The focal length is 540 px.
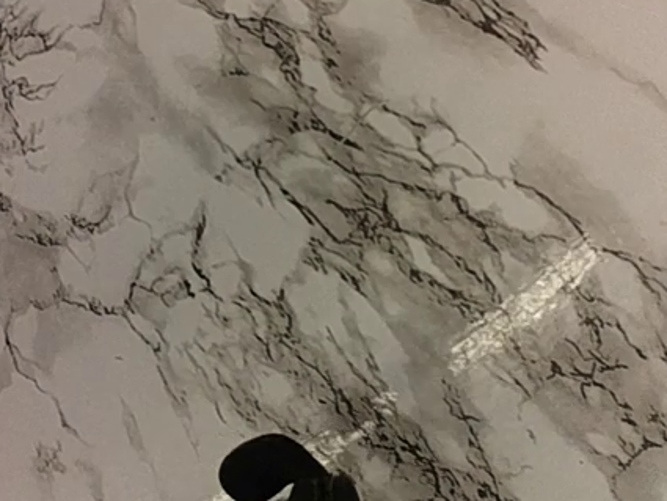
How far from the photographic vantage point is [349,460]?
162mm

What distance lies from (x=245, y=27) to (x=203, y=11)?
24 mm

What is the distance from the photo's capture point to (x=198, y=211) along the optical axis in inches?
7.46

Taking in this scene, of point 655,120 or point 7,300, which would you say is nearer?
point 655,120

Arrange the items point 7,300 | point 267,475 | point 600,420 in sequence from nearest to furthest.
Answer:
1. point 267,475
2. point 600,420
3. point 7,300

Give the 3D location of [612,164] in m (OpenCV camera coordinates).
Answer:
(0.097, -0.029, 0.169)

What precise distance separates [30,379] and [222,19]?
0.165 metres

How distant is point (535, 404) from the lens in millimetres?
156

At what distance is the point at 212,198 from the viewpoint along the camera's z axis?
0.189 m

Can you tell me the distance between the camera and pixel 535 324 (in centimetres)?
16.2

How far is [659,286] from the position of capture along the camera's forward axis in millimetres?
157

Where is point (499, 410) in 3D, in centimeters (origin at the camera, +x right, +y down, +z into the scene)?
(5.2, 5.0, 15.8)

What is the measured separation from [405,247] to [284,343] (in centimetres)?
5.0

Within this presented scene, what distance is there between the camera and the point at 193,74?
204 millimetres

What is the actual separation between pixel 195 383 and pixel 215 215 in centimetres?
5.9

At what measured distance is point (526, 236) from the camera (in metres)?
0.169

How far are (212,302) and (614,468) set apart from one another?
0.144 m

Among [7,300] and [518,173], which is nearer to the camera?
[518,173]

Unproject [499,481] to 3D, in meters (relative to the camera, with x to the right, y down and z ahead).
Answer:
(0.052, 0.072, 0.153)

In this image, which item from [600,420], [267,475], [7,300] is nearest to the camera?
[267,475]

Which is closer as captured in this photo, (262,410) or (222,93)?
(262,410)

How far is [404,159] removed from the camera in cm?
18.1

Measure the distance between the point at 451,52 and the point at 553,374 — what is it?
0.118 m
